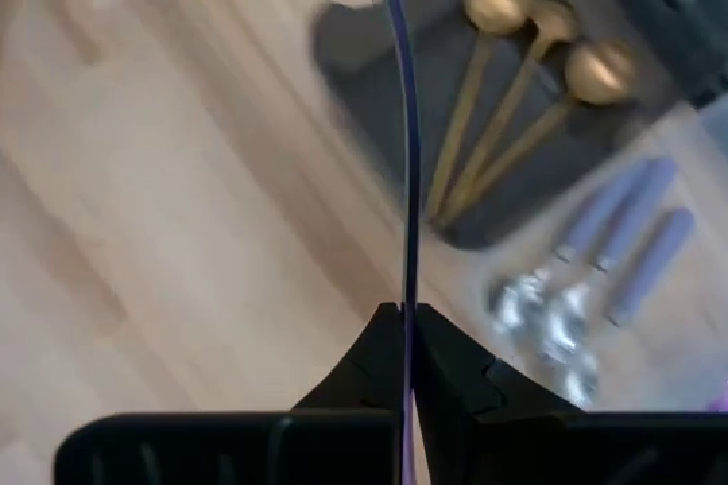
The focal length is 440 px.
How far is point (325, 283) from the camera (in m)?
0.27
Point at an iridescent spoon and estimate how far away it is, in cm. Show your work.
Position in the image: (518, 301)
Endpoints: (496, 327), (627, 167)
Size in the image = √((627 − 496)² + (327 − 167)²) = 207 px
Physical size ≈ 14.0 cm
Distance from the camera = focal length × physical size / size in the image = 440 × 14.0 / 207 = 29.8 cm
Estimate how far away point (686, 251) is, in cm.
29.5
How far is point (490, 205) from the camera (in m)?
0.28
